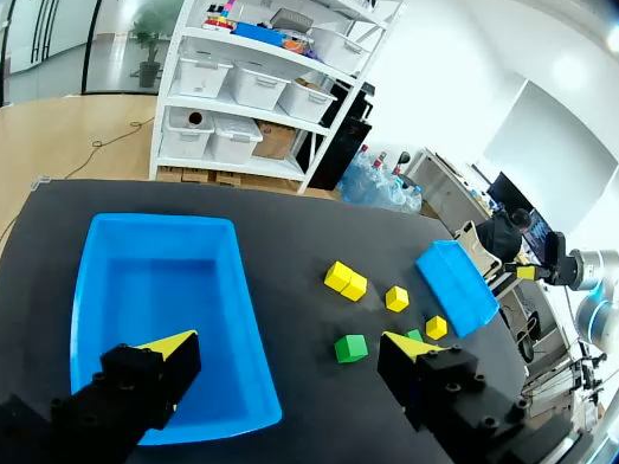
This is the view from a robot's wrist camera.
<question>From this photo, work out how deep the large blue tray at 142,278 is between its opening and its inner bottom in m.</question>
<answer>0.07</answer>
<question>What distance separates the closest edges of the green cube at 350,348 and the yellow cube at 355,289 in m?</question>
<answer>0.08</answer>
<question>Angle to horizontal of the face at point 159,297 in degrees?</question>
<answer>1</answer>
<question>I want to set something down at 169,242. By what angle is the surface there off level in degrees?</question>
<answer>90</answer>
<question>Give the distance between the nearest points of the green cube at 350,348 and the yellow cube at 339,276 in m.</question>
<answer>0.09</answer>
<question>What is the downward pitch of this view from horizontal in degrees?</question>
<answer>36</answer>
